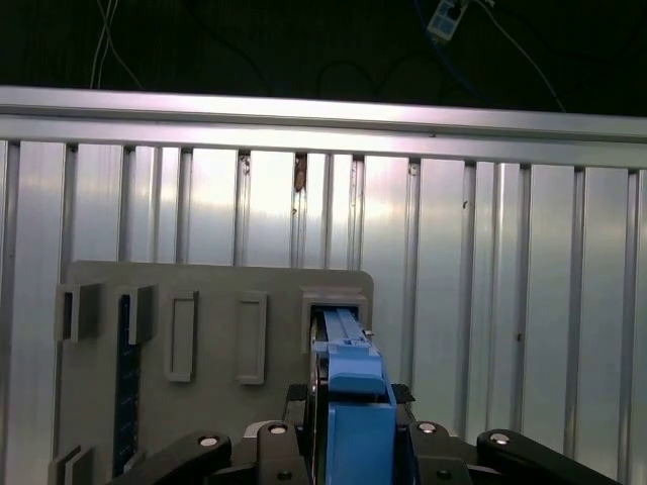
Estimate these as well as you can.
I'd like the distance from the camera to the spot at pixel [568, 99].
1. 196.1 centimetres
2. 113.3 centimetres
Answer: 2. 113.3 centimetres
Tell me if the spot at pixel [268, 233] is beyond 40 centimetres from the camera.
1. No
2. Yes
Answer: 1. No
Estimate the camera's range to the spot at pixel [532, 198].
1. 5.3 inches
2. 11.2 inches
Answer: 2. 11.2 inches
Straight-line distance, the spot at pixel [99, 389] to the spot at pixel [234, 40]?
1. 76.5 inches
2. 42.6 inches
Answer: 2. 42.6 inches
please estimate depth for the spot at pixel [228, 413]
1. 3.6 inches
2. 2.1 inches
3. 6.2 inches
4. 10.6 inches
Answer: 4. 10.6 inches
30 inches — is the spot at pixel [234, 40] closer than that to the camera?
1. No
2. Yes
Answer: 1. No
